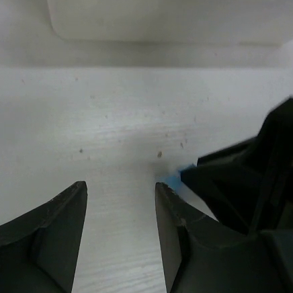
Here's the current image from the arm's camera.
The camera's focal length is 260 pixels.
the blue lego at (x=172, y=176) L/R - Right.
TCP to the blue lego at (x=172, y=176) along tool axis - 5.0 cm.
